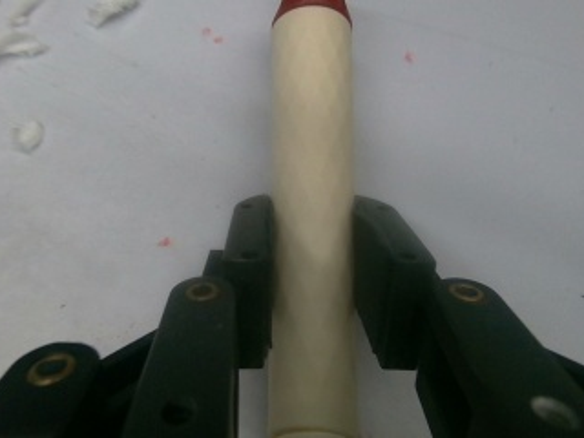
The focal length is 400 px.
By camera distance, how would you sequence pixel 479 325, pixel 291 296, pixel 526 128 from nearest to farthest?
pixel 479 325 < pixel 291 296 < pixel 526 128

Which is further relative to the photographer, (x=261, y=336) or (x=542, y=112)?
(x=542, y=112)

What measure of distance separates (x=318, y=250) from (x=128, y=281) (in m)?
0.063

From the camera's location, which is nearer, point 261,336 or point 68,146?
point 261,336

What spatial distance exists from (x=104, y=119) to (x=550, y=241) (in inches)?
6.03

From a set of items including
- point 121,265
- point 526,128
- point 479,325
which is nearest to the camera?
point 479,325

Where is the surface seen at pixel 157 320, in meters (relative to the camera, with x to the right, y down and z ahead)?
(-0.039, 0.029, 0.113)

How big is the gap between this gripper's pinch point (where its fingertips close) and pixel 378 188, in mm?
34

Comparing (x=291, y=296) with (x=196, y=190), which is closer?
(x=291, y=296)

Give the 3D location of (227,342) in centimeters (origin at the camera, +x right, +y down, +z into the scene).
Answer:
(-1.0, 1.9, 6.0)

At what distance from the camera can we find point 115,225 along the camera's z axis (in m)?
0.123

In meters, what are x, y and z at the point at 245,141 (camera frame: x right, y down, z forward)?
(-0.016, -0.027, 0.135)

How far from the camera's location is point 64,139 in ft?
0.436

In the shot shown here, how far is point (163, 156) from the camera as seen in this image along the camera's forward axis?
0.132m

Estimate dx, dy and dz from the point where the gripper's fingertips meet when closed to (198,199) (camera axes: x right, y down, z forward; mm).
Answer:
(-35, -13, 15)

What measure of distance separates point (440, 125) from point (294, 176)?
0.073 metres

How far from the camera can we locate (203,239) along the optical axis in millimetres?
123

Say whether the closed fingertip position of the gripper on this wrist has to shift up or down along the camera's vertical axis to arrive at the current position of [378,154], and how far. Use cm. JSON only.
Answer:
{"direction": "up", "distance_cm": 2.8}

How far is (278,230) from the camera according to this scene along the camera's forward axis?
9.3cm

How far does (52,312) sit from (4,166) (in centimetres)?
5.4

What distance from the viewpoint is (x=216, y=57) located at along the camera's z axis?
148 millimetres

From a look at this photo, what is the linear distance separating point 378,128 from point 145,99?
0.274 ft

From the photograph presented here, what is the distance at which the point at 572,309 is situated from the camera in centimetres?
12.0

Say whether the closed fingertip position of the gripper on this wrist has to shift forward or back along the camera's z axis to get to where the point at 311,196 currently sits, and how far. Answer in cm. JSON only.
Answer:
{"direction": "back", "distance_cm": 2.1}

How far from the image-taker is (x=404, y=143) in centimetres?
13.8

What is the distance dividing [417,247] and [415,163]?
2.48 inches

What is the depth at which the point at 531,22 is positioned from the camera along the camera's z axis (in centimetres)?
15.9
